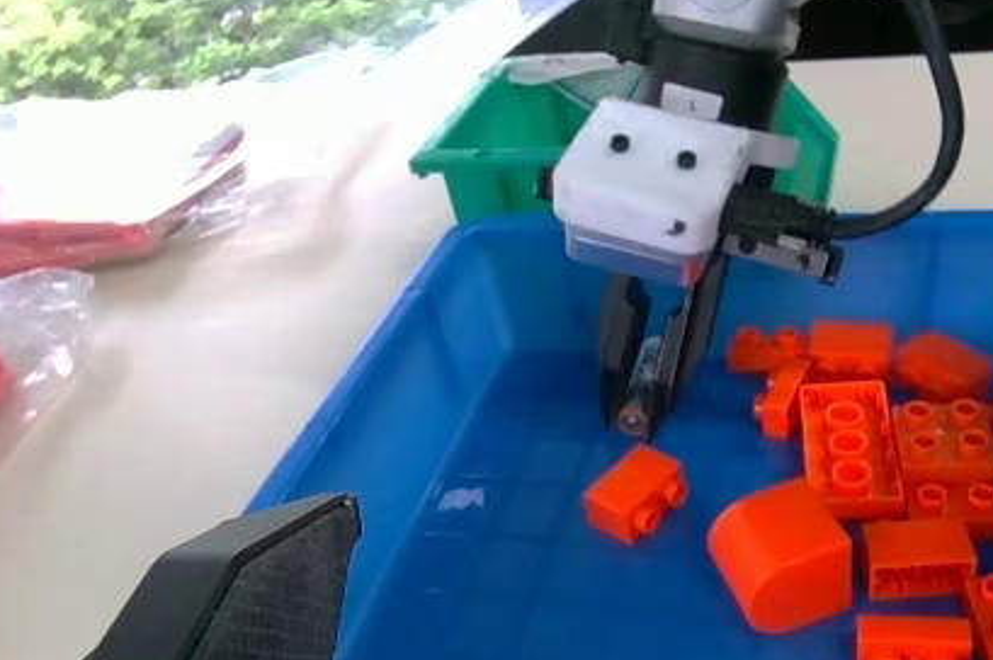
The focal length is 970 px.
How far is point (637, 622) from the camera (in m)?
0.29
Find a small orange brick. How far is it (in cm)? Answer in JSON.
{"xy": [637, 496], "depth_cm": 31.0}
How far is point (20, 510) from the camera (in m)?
0.39
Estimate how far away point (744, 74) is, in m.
0.28
